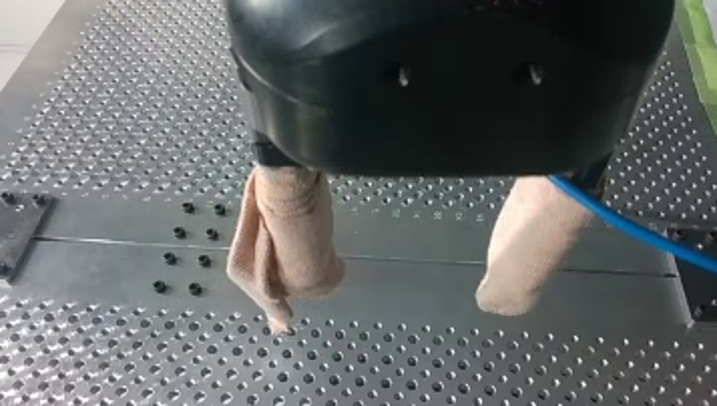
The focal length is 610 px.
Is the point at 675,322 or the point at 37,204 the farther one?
the point at 37,204

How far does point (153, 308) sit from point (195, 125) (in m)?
0.23

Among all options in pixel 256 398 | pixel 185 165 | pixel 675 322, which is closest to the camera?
pixel 256 398

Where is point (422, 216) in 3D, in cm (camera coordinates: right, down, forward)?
(6.1, 1.2, 57.6)

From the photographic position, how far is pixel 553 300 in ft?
1.67

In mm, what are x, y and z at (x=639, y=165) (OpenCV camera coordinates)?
(285, -38, 614)

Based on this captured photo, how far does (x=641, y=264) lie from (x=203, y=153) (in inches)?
17.19

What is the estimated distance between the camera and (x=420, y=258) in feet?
1.78

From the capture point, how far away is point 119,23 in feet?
2.61

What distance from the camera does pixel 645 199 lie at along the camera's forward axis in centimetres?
58.4

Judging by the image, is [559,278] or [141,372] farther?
[559,278]

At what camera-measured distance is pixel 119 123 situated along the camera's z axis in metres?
0.67

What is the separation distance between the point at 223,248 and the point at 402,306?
171mm

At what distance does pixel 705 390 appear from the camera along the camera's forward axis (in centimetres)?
45.4

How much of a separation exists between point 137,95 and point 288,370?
390mm

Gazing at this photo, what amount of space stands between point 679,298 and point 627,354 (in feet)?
0.26

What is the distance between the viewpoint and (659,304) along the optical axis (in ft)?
1.66

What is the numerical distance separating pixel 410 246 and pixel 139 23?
1.589ft

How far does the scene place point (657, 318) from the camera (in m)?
0.50

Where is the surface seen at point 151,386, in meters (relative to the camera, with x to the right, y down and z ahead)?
(-0.158, 0.140, 0.467)

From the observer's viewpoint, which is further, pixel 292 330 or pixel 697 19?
pixel 697 19

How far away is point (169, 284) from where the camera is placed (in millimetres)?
530

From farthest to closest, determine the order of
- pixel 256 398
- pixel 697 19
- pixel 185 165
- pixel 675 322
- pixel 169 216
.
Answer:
1. pixel 697 19
2. pixel 185 165
3. pixel 169 216
4. pixel 675 322
5. pixel 256 398
